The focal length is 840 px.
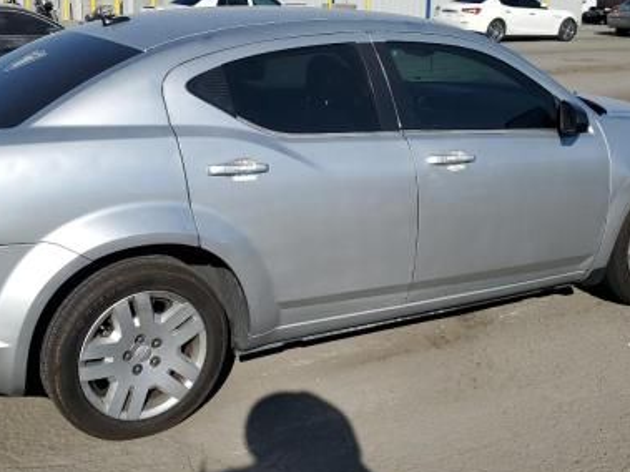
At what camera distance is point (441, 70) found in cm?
416

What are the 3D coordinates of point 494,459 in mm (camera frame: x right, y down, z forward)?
(671, 839, 3262)

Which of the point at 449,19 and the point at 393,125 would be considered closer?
the point at 393,125

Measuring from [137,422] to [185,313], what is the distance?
460 mm

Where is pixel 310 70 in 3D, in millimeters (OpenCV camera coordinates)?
(-22, -706, 3567)

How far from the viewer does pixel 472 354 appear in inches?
163

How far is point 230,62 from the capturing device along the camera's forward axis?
337 cm

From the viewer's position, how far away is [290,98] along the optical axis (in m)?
3.48

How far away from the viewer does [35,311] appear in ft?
9.53

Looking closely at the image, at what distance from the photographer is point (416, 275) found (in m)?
3.79

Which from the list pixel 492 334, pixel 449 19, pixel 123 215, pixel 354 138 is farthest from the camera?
pixel 449 19

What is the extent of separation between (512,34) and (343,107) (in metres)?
25.5

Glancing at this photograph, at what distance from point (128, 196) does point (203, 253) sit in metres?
0.40

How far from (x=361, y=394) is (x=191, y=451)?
0.84 m

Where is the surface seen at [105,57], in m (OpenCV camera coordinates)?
(-0.87, -0.74, 3.41)

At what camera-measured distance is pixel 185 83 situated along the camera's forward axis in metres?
3.26

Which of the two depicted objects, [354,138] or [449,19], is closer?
[354,138]

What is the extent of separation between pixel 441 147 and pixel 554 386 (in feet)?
3.88

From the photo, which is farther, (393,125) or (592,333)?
(592,333)

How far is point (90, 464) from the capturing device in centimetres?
308

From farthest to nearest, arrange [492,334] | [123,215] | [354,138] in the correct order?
[492,334], [354,138], [123,215]

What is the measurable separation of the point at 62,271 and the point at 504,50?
2423 mm

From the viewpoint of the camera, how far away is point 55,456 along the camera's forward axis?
123 inches
